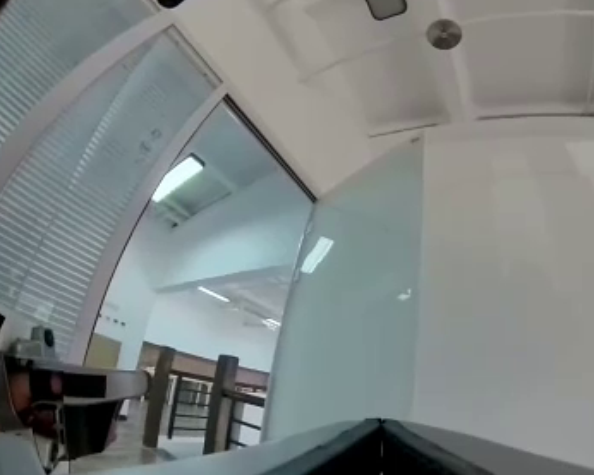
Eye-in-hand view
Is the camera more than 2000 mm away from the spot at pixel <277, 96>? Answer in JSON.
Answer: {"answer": false}
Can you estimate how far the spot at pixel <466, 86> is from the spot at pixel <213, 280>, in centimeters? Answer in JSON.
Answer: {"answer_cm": 326.8}
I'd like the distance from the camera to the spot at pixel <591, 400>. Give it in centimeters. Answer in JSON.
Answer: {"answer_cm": 50.5}
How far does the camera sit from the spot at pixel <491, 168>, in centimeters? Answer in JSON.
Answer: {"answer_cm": 158.9}
